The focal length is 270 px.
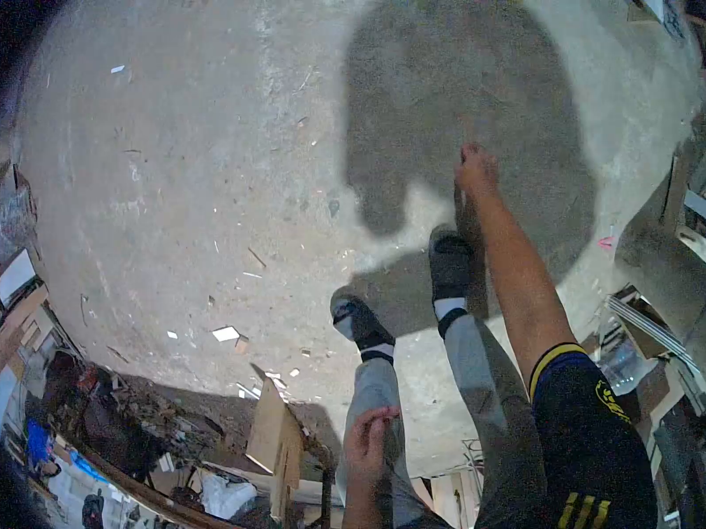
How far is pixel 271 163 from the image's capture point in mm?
599

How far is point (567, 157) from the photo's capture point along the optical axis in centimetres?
52.2

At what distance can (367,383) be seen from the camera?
66.8 centimetres

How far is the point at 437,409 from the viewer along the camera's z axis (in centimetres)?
116.8

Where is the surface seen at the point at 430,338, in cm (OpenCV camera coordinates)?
(25.6, 24.7, 85.6)

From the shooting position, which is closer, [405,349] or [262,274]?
[262,274]

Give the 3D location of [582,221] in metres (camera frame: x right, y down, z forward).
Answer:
(0.691, -0.141, 0.599)

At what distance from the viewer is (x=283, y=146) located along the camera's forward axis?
1.900 feet

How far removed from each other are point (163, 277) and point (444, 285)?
0.921 m

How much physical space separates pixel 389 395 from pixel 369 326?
0.719 feet

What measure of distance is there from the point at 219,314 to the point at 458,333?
76.4cm

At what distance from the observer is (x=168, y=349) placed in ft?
3.259

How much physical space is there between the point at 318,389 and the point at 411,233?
30.56 inches

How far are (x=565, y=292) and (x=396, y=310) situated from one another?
621 mm

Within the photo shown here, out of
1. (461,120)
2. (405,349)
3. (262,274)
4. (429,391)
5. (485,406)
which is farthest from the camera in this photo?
(429,391)

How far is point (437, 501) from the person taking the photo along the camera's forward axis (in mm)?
1643

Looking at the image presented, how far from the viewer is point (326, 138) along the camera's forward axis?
0.568m

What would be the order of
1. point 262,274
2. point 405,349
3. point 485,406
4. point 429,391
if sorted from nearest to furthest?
point 485,406
point 262,274
point 405,349
point 429,391

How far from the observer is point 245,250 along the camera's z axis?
71.8 centimetres

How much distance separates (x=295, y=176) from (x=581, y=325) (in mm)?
1219

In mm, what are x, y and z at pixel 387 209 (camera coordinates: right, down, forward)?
(81, -132, 638)

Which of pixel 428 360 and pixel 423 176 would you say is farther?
pixel 428 360
